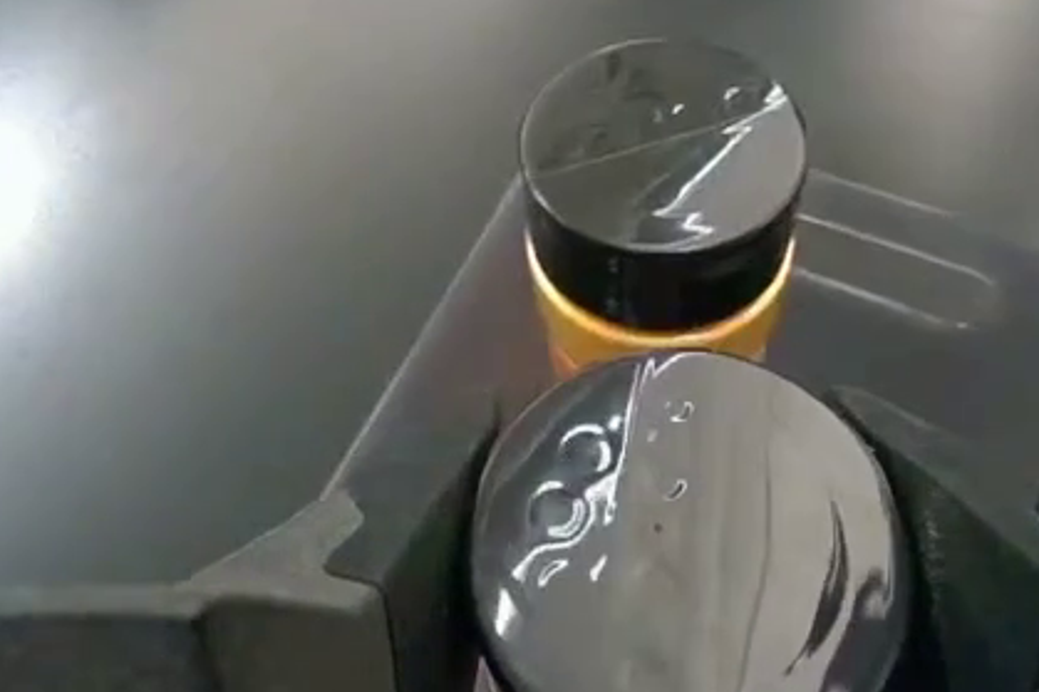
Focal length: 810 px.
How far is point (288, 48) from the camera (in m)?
0.286
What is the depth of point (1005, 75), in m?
0.272
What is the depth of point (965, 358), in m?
0.219
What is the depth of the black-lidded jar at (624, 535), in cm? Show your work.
True span ≈ 4.0 cm
Edges: (472, 535), (898, 535)
Span in the image = 898 - 472 = 426 px
Distance = focal length * true span / span in the image = 810 * 4.0 / 426 = 7.6 cm
